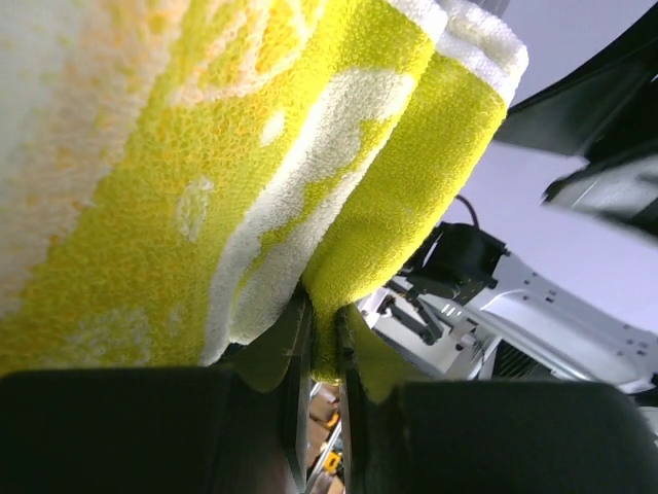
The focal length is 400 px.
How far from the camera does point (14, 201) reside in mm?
60

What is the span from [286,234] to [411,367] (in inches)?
2.52

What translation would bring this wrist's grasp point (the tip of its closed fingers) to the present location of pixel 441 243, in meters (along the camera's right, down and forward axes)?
(0.131, -0.028, 0.318)

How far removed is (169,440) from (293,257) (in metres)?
0.104

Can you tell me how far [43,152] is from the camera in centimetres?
6.0

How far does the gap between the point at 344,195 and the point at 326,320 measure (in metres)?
0.041

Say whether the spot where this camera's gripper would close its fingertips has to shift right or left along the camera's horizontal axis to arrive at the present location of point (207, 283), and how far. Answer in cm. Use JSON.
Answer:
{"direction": "left", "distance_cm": 3.4}

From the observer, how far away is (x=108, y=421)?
3.1 cm

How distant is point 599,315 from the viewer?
1.448ft

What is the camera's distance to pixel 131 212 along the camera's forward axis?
0.079 metres

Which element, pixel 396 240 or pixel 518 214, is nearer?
pixel 396 240

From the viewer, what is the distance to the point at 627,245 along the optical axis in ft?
2.155

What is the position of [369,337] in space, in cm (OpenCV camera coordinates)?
(1.0, 2.1, 9.8)

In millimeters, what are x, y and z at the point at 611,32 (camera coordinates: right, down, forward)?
(391, -304, 553)

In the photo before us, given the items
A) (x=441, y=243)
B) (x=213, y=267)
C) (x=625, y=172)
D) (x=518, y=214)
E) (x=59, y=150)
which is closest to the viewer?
(x=59, y=150)

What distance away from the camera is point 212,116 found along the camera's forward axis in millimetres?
86

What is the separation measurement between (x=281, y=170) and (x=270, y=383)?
2.62 inches

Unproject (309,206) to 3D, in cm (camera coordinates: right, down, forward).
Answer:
(-0.6, -1.4, 12.6)

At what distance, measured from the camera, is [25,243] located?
6.4cm

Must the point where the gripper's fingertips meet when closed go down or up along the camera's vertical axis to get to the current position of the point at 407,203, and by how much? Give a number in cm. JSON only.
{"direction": "up", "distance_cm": 3.4}

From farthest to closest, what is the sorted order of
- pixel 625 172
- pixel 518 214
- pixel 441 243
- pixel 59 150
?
pixel 518 214 > pixel 441 243 > pixel 625 172 > pixel 59 150

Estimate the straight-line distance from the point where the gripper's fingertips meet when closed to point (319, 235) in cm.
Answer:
3.0

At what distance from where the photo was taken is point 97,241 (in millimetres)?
76

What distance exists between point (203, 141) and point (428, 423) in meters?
0.074

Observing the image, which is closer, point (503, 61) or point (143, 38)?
point (143, 38)

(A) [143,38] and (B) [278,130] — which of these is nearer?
(A) [143,38]

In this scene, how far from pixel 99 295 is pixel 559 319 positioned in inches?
18.29
